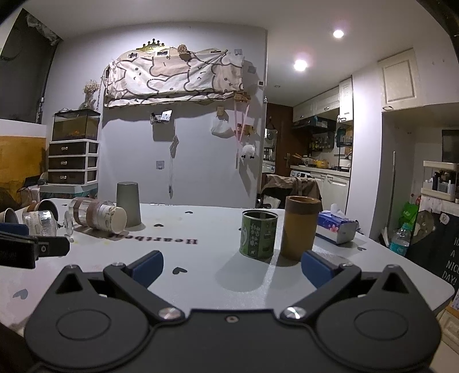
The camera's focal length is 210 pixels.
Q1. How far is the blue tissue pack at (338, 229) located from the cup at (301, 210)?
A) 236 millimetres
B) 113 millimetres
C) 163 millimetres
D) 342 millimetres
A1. C)

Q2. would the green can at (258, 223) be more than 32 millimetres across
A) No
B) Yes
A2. B)

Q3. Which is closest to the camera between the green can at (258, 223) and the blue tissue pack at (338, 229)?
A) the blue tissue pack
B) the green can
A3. B)

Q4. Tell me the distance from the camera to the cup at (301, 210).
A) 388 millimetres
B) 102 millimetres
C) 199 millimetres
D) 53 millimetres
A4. A)

